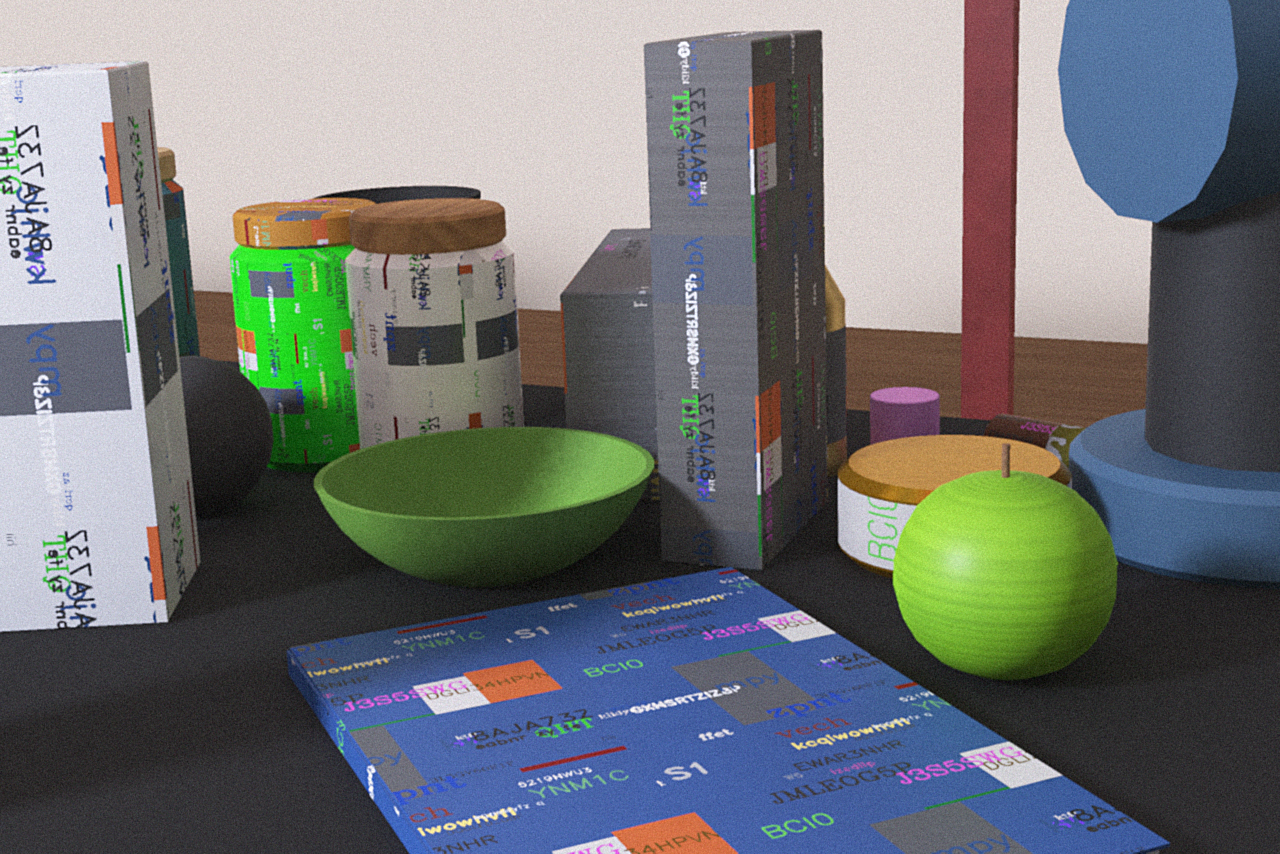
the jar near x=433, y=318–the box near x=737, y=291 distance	5.9 in.
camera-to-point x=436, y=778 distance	18.5 in.
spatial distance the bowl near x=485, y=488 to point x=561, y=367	170.2 in.
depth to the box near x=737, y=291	24.6 in.
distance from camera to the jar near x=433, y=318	28.3 in.
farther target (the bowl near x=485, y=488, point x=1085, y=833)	The bowl near x=485, y=488.
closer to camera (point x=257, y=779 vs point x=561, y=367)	Point x=257, y=779.
